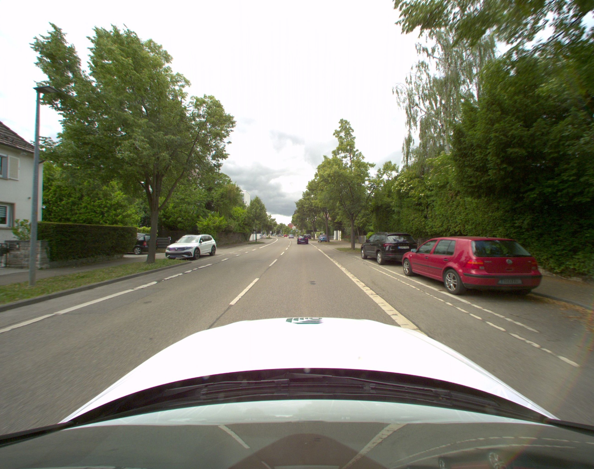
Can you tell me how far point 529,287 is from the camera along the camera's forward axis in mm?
4904

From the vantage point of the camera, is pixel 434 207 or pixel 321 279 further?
pixel 434 207

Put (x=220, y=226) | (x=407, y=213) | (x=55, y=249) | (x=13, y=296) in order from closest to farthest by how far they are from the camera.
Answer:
(x=13, y=296)
(x=55, y=249)
(x=407, y=213)
(x=220, y=226)

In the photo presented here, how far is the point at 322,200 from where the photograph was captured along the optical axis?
65.4 ft

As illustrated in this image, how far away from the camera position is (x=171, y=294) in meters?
5.89

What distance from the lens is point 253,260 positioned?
1354 centimetres

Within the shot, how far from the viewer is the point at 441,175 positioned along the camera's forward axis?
11.6 m

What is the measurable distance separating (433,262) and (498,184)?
9.75ft

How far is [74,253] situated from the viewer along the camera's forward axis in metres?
10.6

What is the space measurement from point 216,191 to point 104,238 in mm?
18684

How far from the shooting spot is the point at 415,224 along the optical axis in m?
14.5

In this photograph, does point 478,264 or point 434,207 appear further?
point 434,207

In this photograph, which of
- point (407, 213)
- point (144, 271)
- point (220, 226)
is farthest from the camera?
point (220, 226)

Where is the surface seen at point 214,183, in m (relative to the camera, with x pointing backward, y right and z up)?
(-12.76, -4.97, 2.81)

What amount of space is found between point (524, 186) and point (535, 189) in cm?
37

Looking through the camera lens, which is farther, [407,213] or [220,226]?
[220,226]

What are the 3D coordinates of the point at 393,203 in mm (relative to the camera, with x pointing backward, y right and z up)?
(-18423, 7640, 2471)

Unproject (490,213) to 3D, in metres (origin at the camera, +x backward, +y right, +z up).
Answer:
(-8.34, 7.12, 0.74)

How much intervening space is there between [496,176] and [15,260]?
1786 cm

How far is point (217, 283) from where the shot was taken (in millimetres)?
7227

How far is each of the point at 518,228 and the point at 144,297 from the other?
39.2 ft

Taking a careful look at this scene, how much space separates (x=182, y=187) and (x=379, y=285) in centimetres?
1204

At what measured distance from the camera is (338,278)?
7883mm
